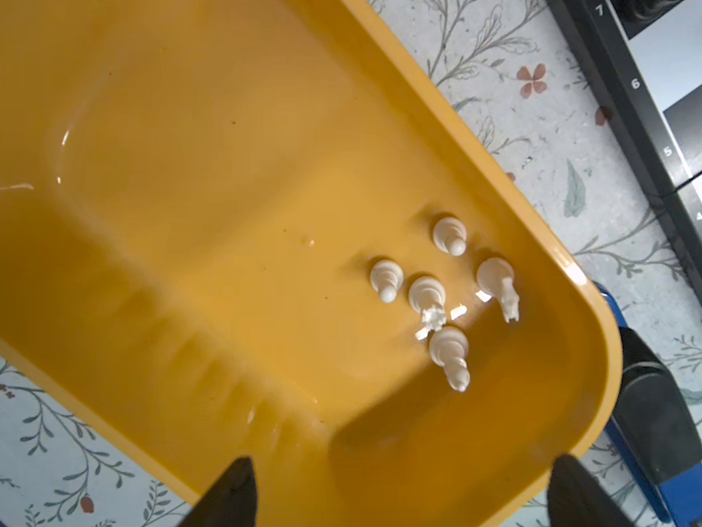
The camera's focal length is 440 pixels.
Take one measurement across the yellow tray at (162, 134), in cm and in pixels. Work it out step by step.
Physical span ≈ 16.3 cm
Edge pixels: (45, 388), (419, 69)
Span in pixels = √((419 − 45)² + (388 − 69)²) = 492 px
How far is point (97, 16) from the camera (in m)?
0.166
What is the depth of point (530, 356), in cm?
20.3
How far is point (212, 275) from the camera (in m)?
0.212
